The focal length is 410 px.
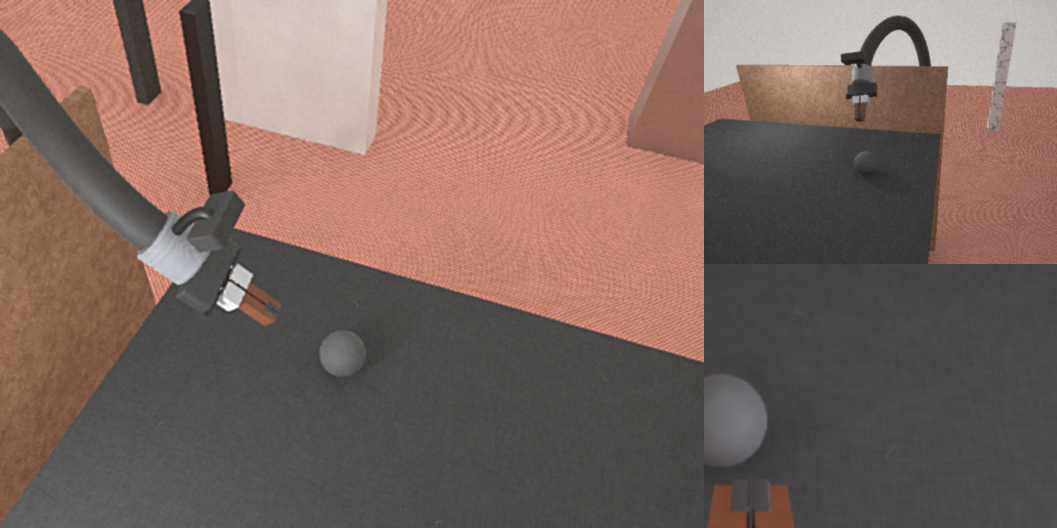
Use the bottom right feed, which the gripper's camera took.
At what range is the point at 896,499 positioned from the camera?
0.308m

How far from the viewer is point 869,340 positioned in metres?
0.374

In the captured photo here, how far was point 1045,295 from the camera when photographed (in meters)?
0.424

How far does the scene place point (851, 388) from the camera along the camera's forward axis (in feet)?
1.138

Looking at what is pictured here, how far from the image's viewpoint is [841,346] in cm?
36.6
